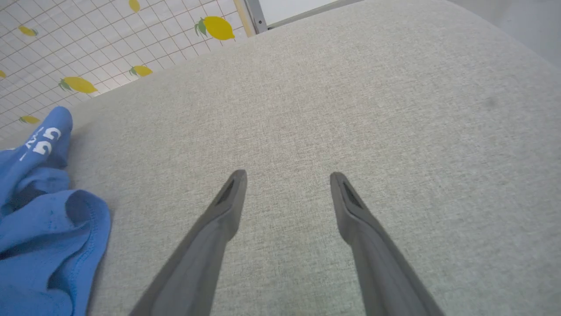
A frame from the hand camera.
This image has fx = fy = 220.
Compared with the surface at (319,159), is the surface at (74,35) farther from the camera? Yes.
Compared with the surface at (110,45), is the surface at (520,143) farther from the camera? No.
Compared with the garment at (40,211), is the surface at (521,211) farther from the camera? No.
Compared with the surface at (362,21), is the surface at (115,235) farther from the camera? No.
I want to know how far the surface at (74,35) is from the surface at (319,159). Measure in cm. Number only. 95.0
